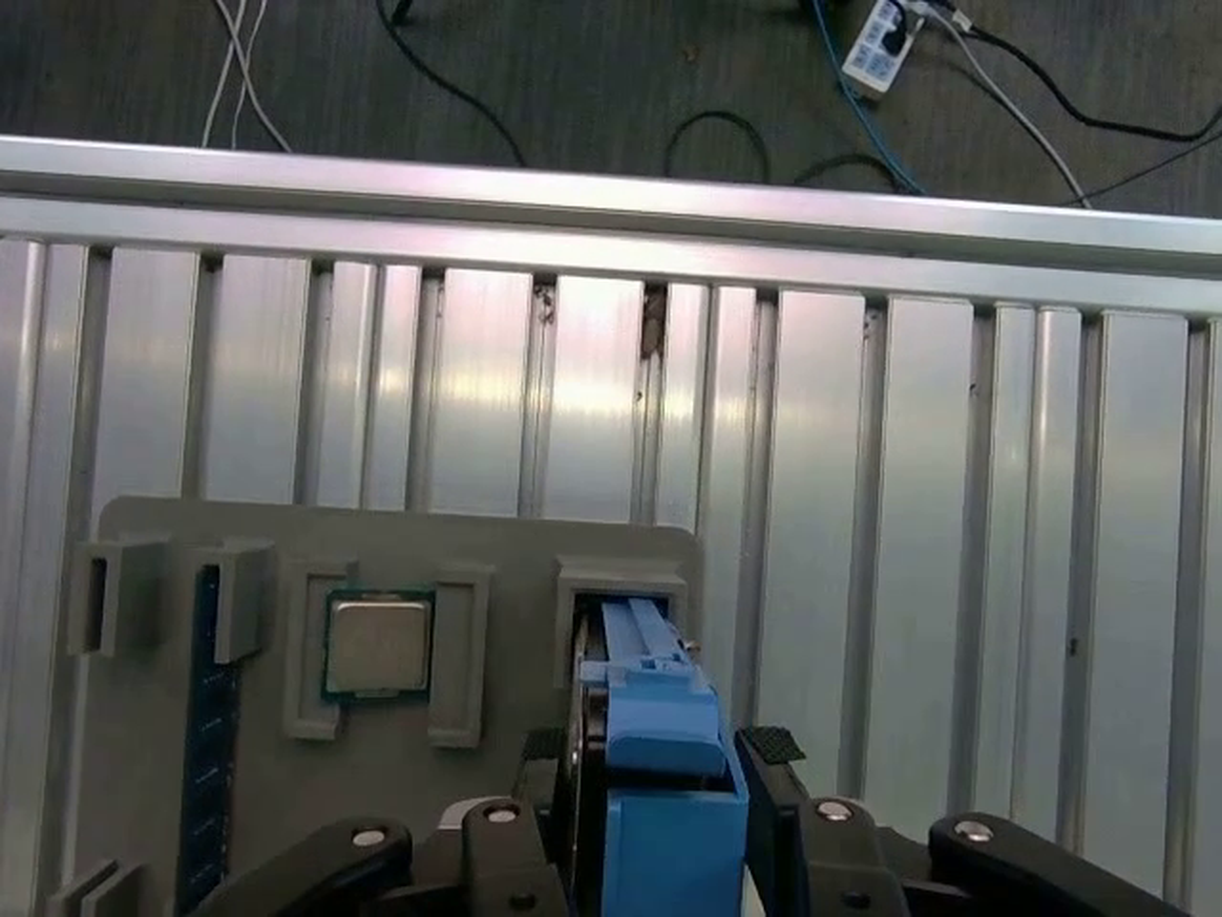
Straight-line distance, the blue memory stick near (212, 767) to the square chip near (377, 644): 65 mm.
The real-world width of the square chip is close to 32 mm.
